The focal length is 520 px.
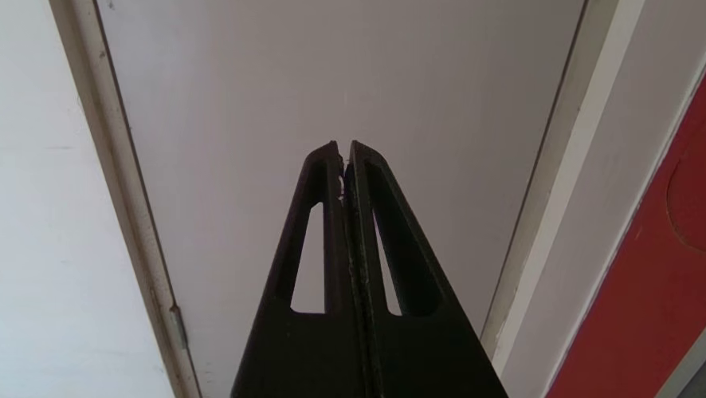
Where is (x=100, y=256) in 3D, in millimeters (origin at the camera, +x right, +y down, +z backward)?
(-346, 78, -676)

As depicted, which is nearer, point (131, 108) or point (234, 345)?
point (131, 108)

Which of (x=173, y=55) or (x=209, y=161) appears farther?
(x=209, y=161)

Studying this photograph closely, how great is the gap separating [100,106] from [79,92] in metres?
0.039

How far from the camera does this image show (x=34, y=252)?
66.3 centimetres

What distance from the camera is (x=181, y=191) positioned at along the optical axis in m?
0.652

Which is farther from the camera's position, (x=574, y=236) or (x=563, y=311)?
(x=563, y=311)

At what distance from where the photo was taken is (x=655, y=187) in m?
0.639

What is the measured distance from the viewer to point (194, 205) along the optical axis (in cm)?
66.7

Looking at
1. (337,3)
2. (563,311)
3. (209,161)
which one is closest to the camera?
(337,3)

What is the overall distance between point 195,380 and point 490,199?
61.5 centimetres

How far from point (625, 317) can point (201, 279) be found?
571mm

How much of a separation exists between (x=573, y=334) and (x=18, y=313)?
838 mm

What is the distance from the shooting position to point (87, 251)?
668mm

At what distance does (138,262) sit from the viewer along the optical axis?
0.708 metres

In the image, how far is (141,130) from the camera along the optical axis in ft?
1.932

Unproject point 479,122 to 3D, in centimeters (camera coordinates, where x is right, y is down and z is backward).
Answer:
(14.2, -8.9, -62.4)

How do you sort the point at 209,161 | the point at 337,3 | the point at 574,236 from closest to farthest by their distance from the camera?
the point at 337,3 < the point at 209,161 < the point at 574,236

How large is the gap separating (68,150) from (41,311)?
31.8 cm

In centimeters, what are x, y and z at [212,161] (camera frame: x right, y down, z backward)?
(-17.6, -4.6, -62.7)

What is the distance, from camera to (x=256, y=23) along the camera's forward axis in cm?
52.2

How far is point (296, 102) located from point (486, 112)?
218 millimetres

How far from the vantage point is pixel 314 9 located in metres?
0.520
